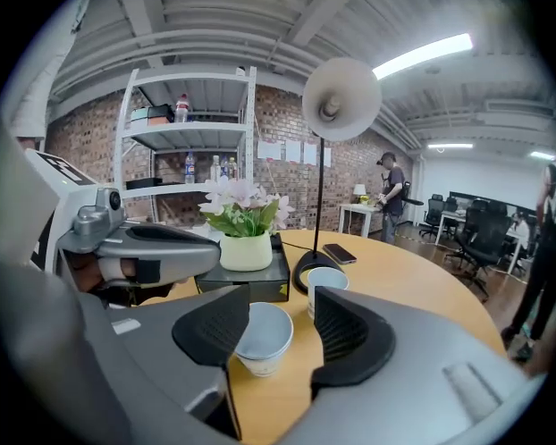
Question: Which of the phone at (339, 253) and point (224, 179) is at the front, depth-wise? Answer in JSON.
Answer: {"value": "point (224, 179)"}

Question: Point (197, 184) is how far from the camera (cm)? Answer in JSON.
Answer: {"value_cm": 77.8}

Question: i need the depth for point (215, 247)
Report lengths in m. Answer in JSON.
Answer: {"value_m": 0.123}

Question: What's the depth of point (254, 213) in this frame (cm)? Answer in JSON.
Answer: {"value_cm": 28.3}

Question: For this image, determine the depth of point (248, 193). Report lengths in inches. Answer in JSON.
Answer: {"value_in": 9.4}

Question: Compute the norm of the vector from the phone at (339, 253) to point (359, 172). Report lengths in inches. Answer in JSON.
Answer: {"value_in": 93.1}

